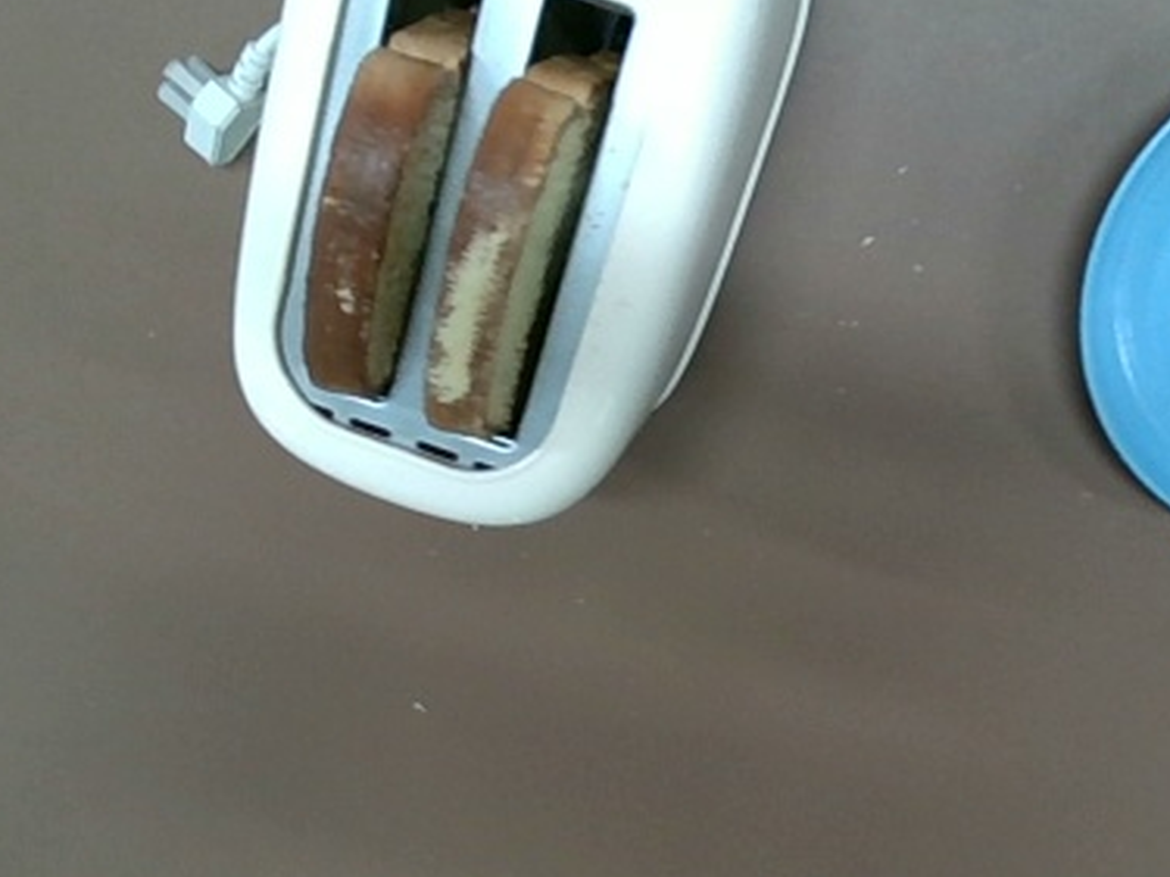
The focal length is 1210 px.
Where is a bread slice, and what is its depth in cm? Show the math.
Location: (385, 170)
Endpoints: (331, 389), (421, 19)
Apparent size = √((421 - 331)² + (389 - 19)²) = 381 px
Physical size ≈ 10.5 cm
Depth = focal length · physical size / apparent size = 1210 · 10.5 / 381 = 33.3 cm
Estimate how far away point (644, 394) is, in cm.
37.7
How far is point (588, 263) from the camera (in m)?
0.35
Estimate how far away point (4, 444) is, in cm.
57.8
